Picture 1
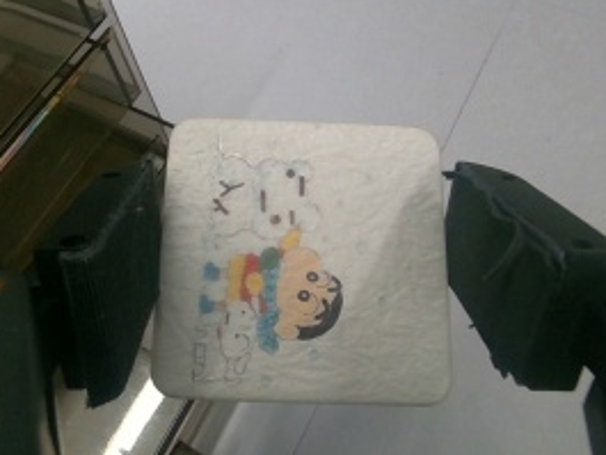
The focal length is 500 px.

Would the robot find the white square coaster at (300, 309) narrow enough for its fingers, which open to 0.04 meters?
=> Nope.
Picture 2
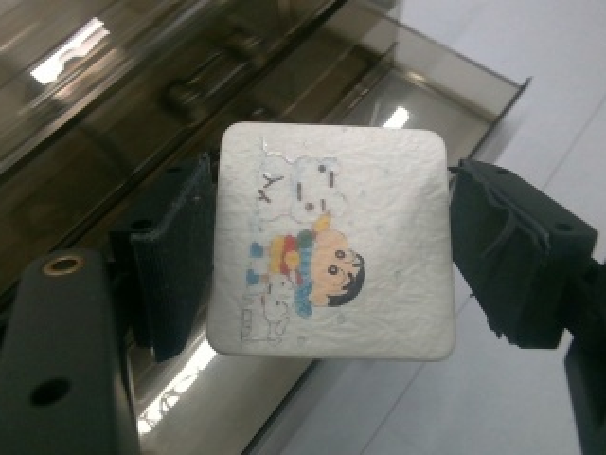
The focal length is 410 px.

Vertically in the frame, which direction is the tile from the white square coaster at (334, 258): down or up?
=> Down.
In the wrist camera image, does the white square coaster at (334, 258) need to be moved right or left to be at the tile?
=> Right.
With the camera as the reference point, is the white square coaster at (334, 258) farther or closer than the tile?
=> Closer.
